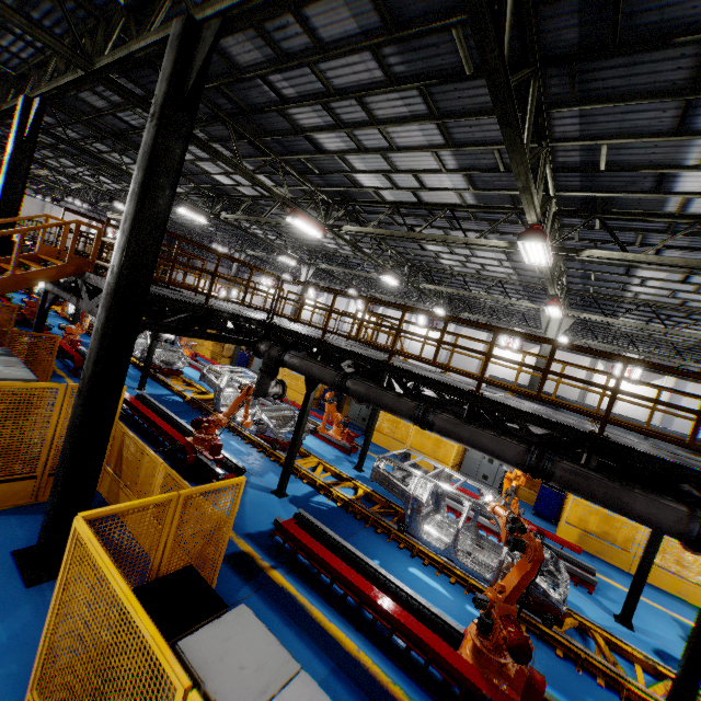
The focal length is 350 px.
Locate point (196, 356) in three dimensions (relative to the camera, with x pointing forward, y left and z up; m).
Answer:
(21.09, 9.26, -0.36)

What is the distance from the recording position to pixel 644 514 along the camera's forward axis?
479cm

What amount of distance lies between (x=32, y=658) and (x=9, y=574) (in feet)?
4.90

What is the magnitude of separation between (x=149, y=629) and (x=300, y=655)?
3593mm

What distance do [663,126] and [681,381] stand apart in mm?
26376

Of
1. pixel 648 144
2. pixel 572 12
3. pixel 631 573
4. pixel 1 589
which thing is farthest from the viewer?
pixel 631 573

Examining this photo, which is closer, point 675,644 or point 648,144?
point 648,144

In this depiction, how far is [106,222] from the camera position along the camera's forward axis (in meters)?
7.43

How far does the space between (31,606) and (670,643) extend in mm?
12334

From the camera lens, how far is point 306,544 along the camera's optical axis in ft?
21.4

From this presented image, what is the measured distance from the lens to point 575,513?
1176 centimetres

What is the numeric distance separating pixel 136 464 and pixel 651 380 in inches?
1238

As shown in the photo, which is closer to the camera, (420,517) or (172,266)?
(172,266)

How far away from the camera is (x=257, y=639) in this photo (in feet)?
8.77

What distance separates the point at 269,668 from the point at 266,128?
10930 mm

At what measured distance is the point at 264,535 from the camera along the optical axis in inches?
291

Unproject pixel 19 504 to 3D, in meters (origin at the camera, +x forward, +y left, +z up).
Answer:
(6.20, 5.86, -2.72)

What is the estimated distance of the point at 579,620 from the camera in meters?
7.39

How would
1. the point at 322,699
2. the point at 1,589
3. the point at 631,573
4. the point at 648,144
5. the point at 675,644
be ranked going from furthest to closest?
the point at 631,573
the point at 675,644
the point at 648,144
the point at 1,589
the point at 322,699

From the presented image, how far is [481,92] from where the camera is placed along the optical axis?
5992 mm

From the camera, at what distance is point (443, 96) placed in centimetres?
636

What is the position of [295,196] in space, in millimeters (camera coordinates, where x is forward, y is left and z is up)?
(14281, 2254, 6270)

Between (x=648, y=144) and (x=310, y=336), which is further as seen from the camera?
(x=310, y=336)
